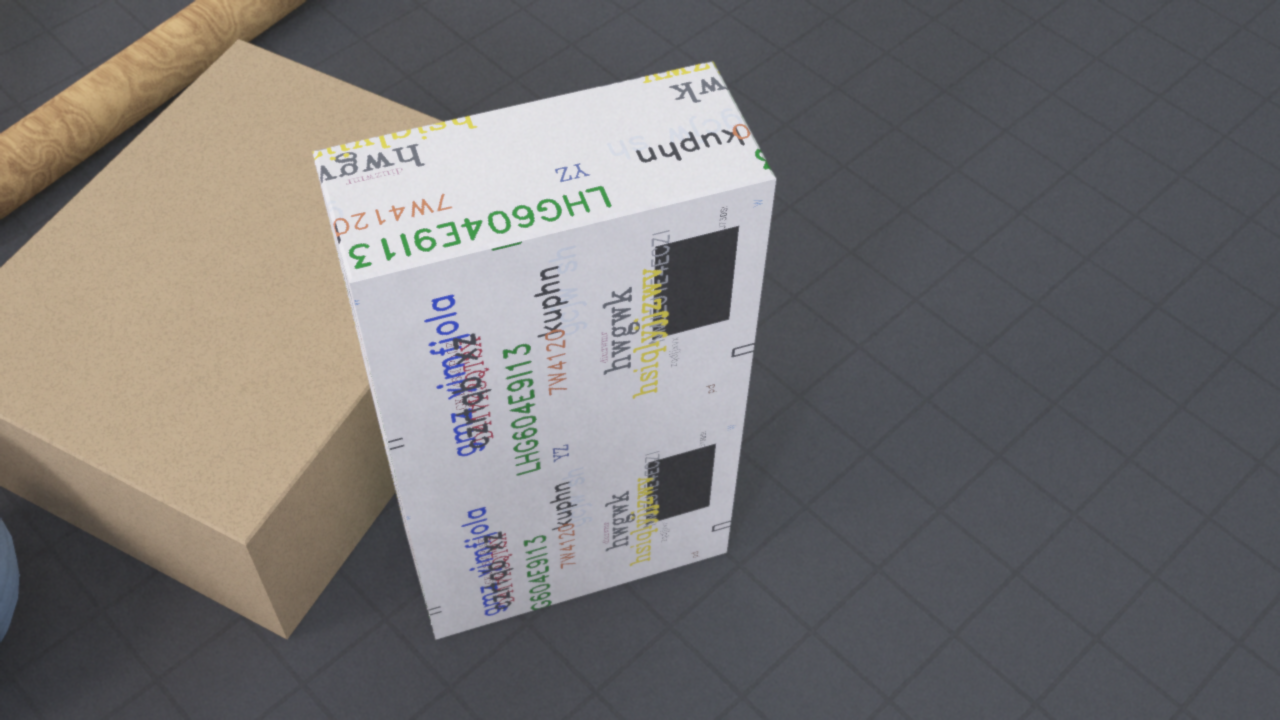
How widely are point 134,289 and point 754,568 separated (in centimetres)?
21.3

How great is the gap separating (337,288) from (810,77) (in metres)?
0.241

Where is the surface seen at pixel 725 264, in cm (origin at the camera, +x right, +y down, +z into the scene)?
(2.0, -2.3, 33.4)

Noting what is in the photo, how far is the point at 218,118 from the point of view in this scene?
0.483 m

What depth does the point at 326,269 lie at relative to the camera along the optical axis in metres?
0.444

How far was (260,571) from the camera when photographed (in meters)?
0.402

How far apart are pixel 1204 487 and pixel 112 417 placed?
34.9cm

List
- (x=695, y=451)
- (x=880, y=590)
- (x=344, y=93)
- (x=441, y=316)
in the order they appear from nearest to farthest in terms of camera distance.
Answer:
(x=441, y=316), (x=695, y=451), (x=880, y=590), (x=344, y=93)

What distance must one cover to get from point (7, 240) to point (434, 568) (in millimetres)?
243

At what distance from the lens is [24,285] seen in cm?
43.9

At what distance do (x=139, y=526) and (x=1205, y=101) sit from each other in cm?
44.3

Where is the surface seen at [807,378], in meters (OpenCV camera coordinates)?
(0.059, 0.007, 0.498)

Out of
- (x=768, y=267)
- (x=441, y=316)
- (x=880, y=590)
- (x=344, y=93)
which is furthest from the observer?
(x=768, y=267)

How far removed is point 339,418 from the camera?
0.412 metres

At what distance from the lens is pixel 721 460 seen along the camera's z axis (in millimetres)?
407

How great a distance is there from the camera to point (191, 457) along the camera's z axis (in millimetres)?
403

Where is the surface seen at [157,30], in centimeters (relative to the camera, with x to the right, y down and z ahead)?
(-19.2, -13.1, 56.3)

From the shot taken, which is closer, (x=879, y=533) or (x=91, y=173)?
(x=879, y=533)

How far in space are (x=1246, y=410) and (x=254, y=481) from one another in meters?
0.334

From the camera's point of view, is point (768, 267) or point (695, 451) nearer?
point (695, 451)

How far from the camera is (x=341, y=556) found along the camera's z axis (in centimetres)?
44.9

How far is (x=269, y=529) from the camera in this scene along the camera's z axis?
397 mm

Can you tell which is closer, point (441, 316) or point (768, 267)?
point (441, 316)
